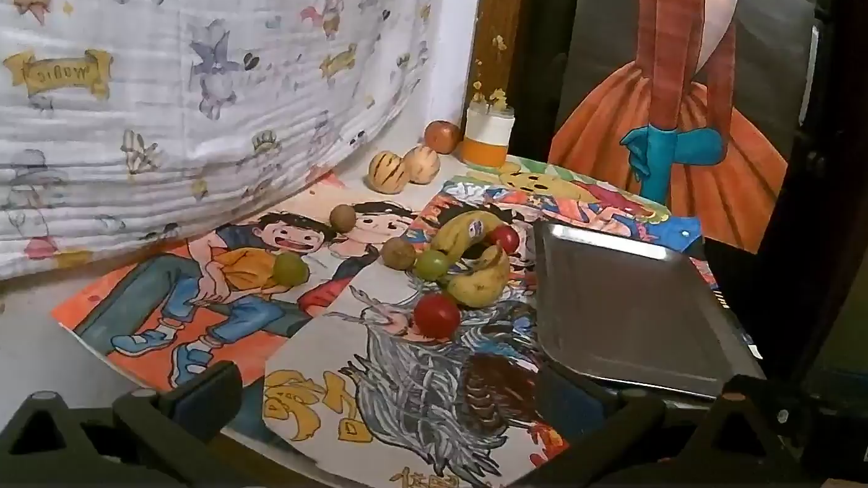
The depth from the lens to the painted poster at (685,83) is 81.1 centimetres.
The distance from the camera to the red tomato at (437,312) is 30.2 centimetres.
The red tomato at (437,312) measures 3.1 centimetres across.
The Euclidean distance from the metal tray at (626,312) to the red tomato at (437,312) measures 19.8 centimetres.
